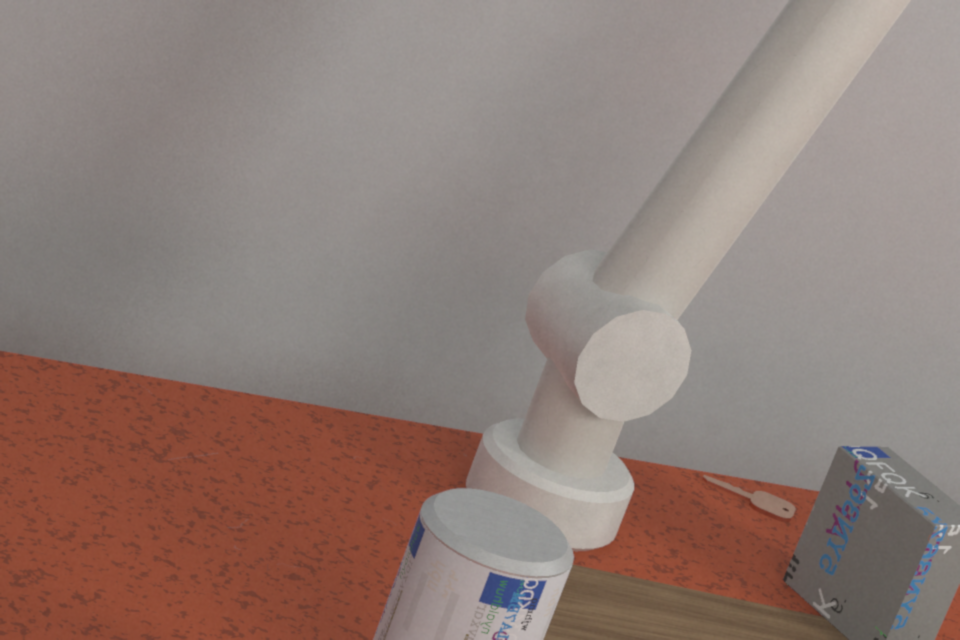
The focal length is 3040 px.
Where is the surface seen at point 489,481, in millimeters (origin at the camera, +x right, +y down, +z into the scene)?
(5, 82, 1535)

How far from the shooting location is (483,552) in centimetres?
121.7

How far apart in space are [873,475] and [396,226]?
0.344m

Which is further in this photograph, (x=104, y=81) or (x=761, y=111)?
(x=104, y=81)

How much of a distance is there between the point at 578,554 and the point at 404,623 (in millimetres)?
310

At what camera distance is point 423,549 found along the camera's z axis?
123.1 centimetres

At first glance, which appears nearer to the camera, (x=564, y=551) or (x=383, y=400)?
(x=564, y=551)

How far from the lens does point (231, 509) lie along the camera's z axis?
1.456 m

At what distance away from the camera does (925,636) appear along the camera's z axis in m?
1.544

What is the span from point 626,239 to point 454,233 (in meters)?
0.259

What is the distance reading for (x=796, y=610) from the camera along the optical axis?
5.131ft

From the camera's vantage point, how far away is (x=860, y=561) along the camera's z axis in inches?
60.78

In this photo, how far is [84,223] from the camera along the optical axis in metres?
1.682

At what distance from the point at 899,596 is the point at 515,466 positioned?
0.203m

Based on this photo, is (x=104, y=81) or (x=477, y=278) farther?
(x=477, y=278)

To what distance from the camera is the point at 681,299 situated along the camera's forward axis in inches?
59.40

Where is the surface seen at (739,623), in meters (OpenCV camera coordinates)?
(0.130, 0.152, 1.524)

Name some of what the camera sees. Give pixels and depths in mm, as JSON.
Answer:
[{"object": "key", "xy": [758, 501], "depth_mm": 1670}]
